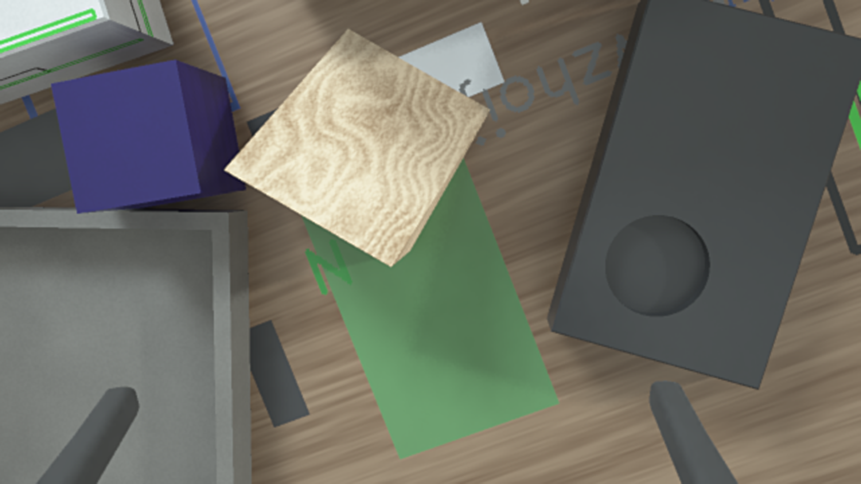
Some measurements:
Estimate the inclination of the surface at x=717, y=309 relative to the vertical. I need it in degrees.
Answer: 90
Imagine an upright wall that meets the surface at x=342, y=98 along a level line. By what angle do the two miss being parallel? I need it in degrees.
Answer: 51
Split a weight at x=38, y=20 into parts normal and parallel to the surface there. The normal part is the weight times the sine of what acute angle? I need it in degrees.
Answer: 90
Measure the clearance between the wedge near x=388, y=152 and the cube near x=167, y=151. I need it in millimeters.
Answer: 8
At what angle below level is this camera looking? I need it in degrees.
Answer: 82
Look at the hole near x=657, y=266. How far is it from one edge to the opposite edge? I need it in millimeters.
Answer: 25
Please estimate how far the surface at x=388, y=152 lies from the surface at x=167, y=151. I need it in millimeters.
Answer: 52
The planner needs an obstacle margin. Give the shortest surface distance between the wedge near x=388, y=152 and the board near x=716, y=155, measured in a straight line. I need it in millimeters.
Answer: 30
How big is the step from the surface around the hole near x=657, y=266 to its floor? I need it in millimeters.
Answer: 4
